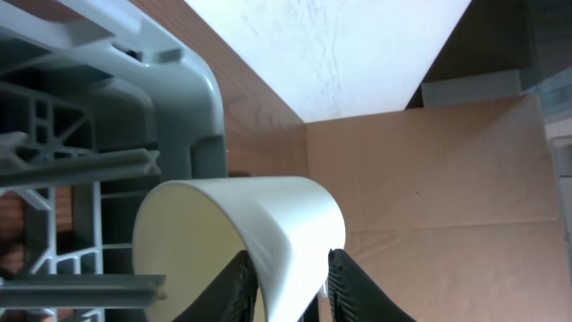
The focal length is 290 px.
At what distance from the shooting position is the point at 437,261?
39.53 inches

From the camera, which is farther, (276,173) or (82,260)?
(276,173)

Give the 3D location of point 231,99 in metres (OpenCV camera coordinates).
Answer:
(-0.086, -0.093, 0.437)

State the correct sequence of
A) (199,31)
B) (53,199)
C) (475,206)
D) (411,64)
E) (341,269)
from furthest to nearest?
(475,206), (411,64), (199,31), (53,199), (341,269)

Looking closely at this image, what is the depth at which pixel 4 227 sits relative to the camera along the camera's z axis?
0.466ft

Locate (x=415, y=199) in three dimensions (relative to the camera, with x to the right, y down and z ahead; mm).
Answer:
(447, 136, 1021)

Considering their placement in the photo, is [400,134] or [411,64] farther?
[400,134]

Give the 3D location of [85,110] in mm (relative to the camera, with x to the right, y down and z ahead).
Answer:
(-123, -31, 174)

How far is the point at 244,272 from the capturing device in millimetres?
78

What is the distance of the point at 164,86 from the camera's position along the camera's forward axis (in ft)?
0.545

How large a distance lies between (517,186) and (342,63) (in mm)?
801

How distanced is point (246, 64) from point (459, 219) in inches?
35.14

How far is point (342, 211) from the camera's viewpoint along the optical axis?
1.074m

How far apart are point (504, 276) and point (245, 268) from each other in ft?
3.919

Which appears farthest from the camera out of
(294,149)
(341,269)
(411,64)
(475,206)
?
(475,206)

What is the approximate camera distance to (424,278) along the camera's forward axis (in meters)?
1.013

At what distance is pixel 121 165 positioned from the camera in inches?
4.80

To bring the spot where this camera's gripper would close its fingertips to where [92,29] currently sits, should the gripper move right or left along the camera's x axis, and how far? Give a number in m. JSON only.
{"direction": "left", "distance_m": 0.078}

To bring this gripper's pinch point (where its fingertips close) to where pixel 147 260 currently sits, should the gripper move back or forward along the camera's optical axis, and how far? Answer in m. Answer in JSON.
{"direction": "forward", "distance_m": 0.033}

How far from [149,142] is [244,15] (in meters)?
0.265

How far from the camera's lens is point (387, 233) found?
1.041 m

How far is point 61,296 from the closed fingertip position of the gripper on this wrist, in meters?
0.097

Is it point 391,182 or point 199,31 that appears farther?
point 391,182

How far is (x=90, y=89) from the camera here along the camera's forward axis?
15.9 cm

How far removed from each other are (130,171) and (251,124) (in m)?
0.399

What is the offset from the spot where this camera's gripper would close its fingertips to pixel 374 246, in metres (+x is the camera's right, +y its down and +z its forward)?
(0.312, 0.274, 0.955)
